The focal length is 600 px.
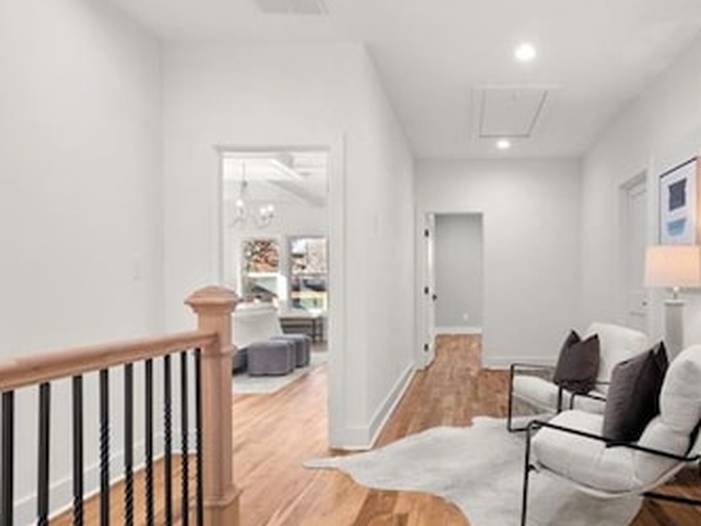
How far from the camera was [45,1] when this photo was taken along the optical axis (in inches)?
134

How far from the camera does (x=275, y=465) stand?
373 centimetres

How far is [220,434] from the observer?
2366 mm

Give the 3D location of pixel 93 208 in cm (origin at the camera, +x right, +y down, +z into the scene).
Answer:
(-137, -27, 369)

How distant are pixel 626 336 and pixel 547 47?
6.62 feet

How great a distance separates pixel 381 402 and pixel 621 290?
2.63m

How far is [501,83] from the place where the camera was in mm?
4905

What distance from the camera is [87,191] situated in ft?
11.9

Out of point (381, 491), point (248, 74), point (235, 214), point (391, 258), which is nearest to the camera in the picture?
point (381, 491)

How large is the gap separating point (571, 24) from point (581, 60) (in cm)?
63

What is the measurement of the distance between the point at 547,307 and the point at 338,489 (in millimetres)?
4988

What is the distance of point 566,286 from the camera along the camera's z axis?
7397 mm

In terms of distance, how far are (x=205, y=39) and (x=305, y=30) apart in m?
0.70

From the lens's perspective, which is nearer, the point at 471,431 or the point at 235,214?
the point at 471,431

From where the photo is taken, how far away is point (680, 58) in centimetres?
401

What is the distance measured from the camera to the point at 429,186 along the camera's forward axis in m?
7.79

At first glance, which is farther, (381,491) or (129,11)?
(129,11)

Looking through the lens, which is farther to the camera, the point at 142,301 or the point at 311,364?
the point at 311,364

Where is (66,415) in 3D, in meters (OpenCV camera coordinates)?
(-1.44, 0.81, 3.35)

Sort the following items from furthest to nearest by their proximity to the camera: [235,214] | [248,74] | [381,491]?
[235,214] → [248,74] → [381,491]

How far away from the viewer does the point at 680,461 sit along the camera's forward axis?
6.96 feet

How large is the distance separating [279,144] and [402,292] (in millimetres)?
2551

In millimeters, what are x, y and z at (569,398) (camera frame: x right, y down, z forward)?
(1475, 909, 3812)
